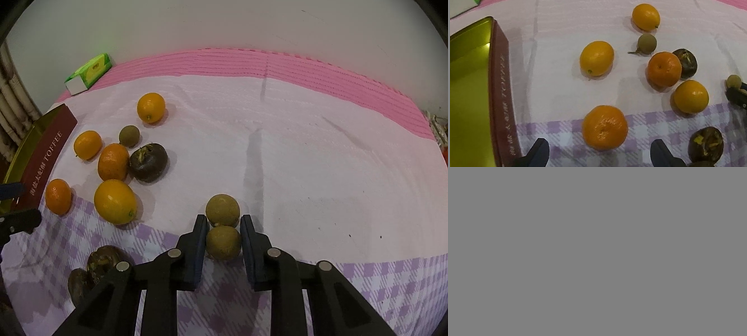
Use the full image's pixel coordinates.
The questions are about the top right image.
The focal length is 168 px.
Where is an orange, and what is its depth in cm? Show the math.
Location: (604, 127)
Edges: (581, 127), (628, 127)
Size in the image = 628 - 581 = 47 px
Actual size: about 4.1 cm
Depth = focal length * actual size / size in the image = 168 * 4.1 / 47 = 14.7 cm
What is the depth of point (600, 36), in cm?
21.1
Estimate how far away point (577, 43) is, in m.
0.206
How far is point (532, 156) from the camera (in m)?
0.086
